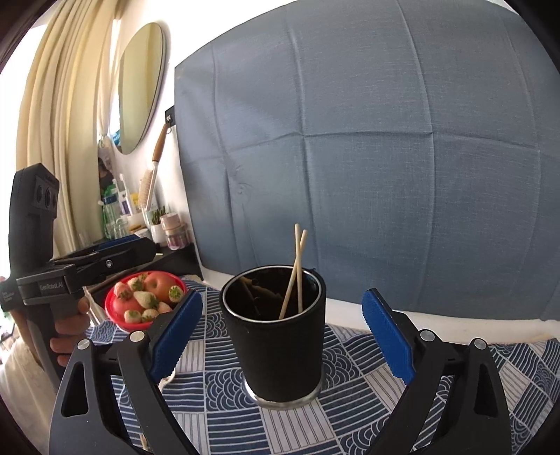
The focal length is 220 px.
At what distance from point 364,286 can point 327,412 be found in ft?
0.76

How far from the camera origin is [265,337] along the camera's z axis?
0.17m

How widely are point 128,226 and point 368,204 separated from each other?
2.622 feet

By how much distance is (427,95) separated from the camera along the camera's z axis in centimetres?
20.4

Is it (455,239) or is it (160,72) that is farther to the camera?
(160,72)

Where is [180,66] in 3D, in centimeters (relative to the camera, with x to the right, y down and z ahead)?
(-28.0, -47.1, 42.6)

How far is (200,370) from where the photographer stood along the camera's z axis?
0.27 m

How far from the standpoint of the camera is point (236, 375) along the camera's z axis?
0.872 ft

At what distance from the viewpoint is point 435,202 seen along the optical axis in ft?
0.82

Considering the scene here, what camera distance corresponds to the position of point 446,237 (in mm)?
256

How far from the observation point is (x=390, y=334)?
0.252 ft

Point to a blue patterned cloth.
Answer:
(350, 413)

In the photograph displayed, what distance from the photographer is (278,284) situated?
10.05 inches

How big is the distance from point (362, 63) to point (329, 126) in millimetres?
125

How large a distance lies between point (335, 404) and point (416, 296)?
227 millimetres

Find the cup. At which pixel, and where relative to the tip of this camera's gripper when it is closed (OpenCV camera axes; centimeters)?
(277, 336), offset (-0.3, 5.0, 3.6)

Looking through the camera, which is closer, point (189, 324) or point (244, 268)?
point (189, 324)

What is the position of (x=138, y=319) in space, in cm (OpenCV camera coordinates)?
(-23.9, 14.7, 28.8)

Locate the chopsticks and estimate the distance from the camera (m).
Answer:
(296, 273), 0.241 m
